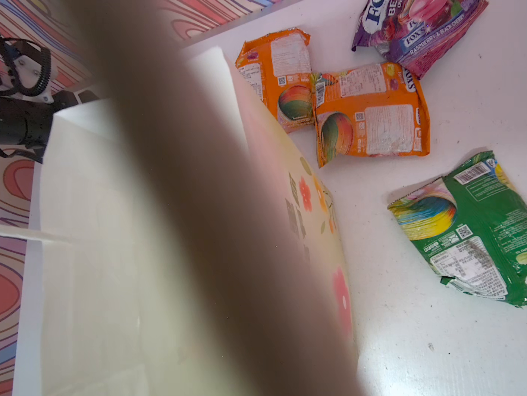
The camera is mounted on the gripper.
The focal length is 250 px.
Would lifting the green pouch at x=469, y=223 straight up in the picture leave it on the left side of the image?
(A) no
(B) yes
(A) no
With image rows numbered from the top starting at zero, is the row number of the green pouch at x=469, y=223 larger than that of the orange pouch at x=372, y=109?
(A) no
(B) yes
(B) yes
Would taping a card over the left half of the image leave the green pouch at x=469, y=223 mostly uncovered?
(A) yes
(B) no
(A) yes
